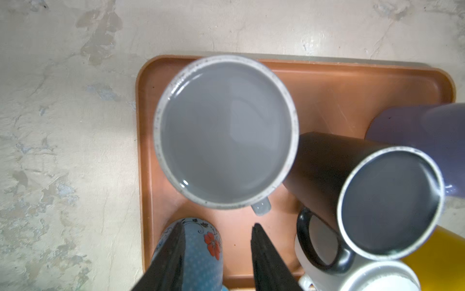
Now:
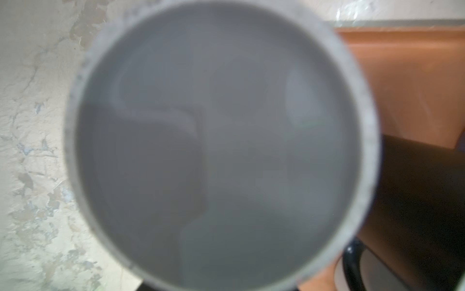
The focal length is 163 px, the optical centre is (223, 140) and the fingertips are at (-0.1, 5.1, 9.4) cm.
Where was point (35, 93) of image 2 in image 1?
[42, 98]
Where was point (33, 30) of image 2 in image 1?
[46, 46]
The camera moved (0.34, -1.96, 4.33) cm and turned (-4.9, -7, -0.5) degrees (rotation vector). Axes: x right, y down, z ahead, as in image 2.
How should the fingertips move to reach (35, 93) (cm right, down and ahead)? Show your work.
Match in image 1: (42, 98)
Lens distortion: small
With the camera's turn undone = (42, 98) rotated by (4.9, 7, 0.5) degrees = (78, 87)
Shift in x = 78 − 35 = 43 px
Pixels from centre = 78 − 223 = -145 px
Depth = (focal length × move right − pixels from centre × move ahead) / shift = (163 × 0.34 − (-145) × 4.33) / 43 = (55.42 − (-627.85)) / 43 = 683.27 / 43 = 15.9 cm
Right of the camera ≈ -18.4 cm
Down from the camera ≈ -4.3 cm
Offset = (right, down, depth) − fingertips = (-18.4, -4.3, 15.9) − (-0.1, 5.1, 9.4) = (-18.3, -9.4, 6.5) cm
Would the fingertips close on that exact spot? no
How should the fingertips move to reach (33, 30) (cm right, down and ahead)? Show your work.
Match in image 1: (46, 46)
Lens distortion: small
With the camera's turn undone = (46, 46) rotated by (4.9, 7, 0.5) degrees = (78, 37)
Shift in x = 78 − 33 = 45 px
Pixels from centre = 78 − 223 = -145 px
Depth = (focal length × move right − pixels from centre × move ahead) / shift = (163 × 0.34 − (-145) × 4.33) / 45 = (55.42 − (-627.85)) / 45 = 683.27 / 45 = 15.2 cm
Right of the camera ≈ -17.9 cm
Down from the camera ≈ -9.6 cm
Offset = (right, down, depth) − fingertips = (-17.9, -9.6, 15.2) − (-0.1, 5.1, 9.4) = (-17.8, -14.7, 5.8) cm
Would the fingertips close on that exact spot? no
